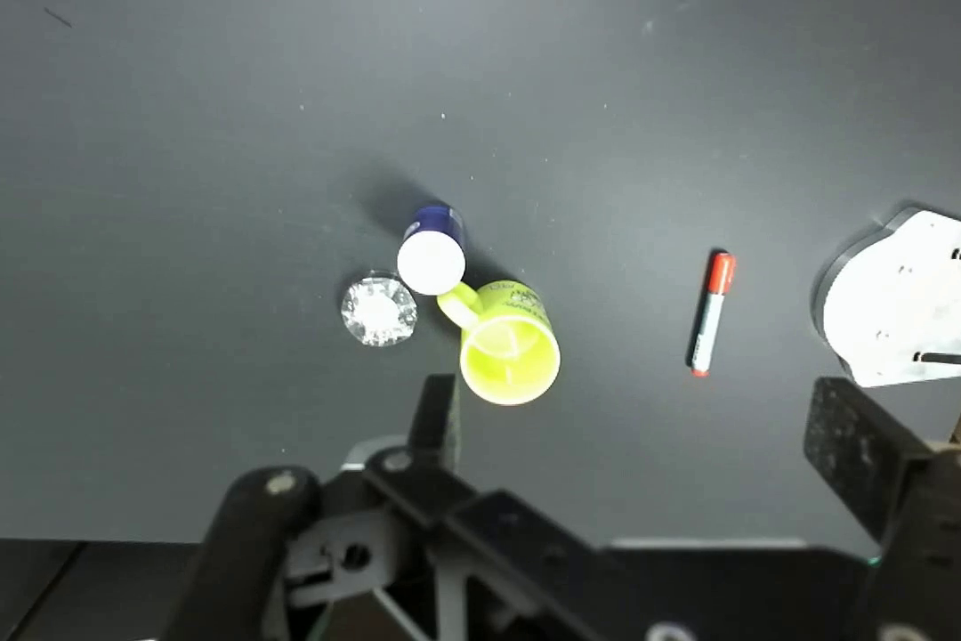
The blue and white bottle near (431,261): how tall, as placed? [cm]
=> About 10.8 cm
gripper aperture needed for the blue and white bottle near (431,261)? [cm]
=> About 5.0 cm
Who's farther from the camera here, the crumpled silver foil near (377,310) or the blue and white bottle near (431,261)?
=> The crumpled silver foil
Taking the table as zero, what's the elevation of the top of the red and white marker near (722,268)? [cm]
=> About 1.5 cm
